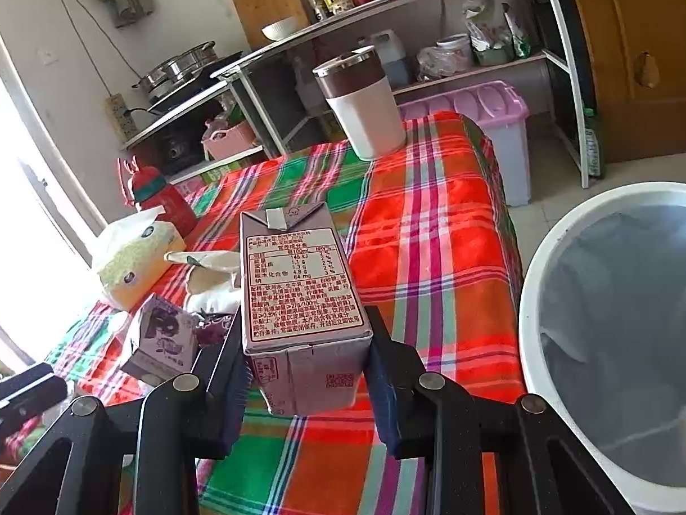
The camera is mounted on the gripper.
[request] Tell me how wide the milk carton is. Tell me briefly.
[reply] The breadth of the milk carton is about 3.7 cm.
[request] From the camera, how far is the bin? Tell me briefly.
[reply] The camera is separated from the bin by 19.1 cm.
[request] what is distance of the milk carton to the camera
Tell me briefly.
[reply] The depth at the milk carton is 10.6 cm.
